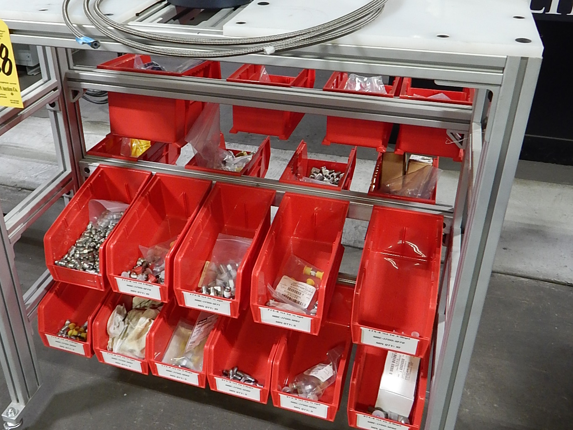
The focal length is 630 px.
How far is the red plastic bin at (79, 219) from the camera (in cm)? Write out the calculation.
Edge pixels: (113, 166), (68, 283)
Actual span ~ 28.9 cm
Apparent span = sqrt((113 - 68)**2 + (283 - 166)**2) = 125 px
Depth = focal length * actual span / apparent span = 630 * 28.9 / 125 = 145.7 cm
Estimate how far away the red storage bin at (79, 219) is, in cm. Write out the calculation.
Edge pixels: (112, 166), (68, 282)
Actual span ~ 28.8 cm
Apparent span = sqrt((112 - 68)**2 + (282 - 166)**2) = 124 px
Depth = focal length * actual span / apparent span = 630 * 28.8 / 124 = 146.3 cm
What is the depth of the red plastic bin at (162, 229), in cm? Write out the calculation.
Edge pixels: (172, 175), (129, 294)
Actual span ~ 28.1 cm
Apparent span = sqrt((172 - 129)**2 + (294 - 175)**2) = 127 px
Depth = focal length * actual span / apparent span = 630 * 28.1 / 127 = 139.4 cm
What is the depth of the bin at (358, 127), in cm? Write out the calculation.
Edge pixels: (357, 74), (357, 146)
Actual span ~ 16.2 cm
Apparent span = 146 - 74 = 72 px
Depth = focal length * actual span / apparent span = 630 * 16.2 / 72 = 141.8 cm
